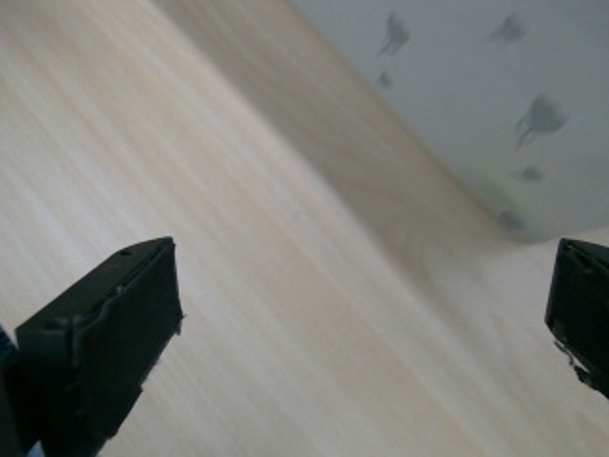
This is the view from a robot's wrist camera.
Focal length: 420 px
closer to camera (the surface at (368, 385) vs the surface at (12, 94)) ... The surface at (368, 385)
the surface at (305, 176) ↔ the surface at (19, 187) distance ... 209 mm
closest between the surface at (210, 355) and the surface at (23, 379) ... The surface at (23, 379)
the surface at (305, 176) distance from viewpoint ... 307 mm
true distance the surface at (12, 94) to the surface at (364, 368) ... 334 mm
the surface at (364, 368) distance from viewpoint ... 281 mm
